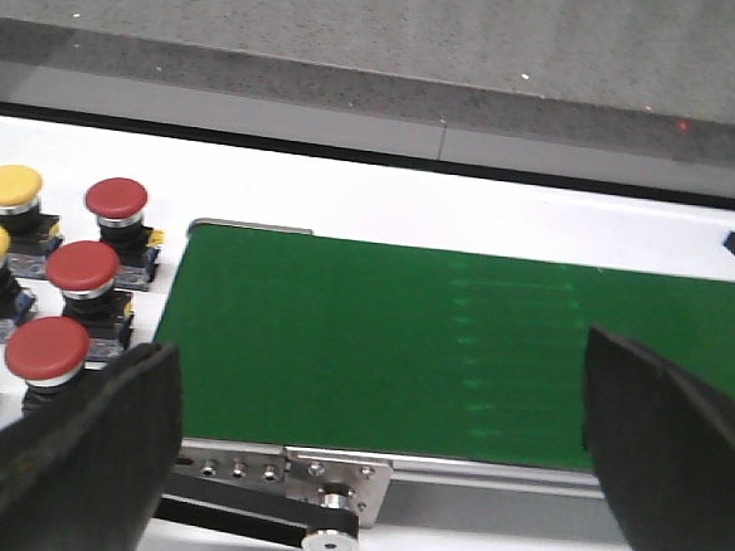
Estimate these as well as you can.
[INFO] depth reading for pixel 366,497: 32.4 centimeters.
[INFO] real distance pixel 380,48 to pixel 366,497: 39.2 centimeters.
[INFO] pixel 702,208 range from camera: 60.6 centimeters.
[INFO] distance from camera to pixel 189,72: 53.0 centimeters.
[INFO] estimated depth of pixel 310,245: 39.9 centimeters.
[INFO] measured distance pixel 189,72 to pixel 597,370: 50.0 centimeters.
